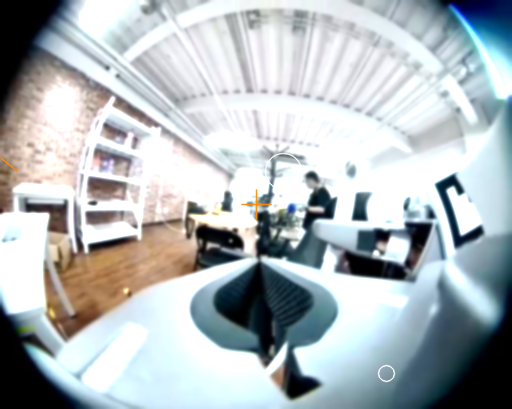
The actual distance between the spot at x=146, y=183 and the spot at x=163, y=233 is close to 1.12m.
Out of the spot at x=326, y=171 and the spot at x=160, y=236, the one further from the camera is the spot at x=326, y=171.
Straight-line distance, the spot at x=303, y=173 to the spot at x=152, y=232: 5.33m.
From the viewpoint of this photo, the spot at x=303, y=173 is 4.85m away.
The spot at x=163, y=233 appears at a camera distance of 2.11m.
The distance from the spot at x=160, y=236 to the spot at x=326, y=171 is 5.87m.
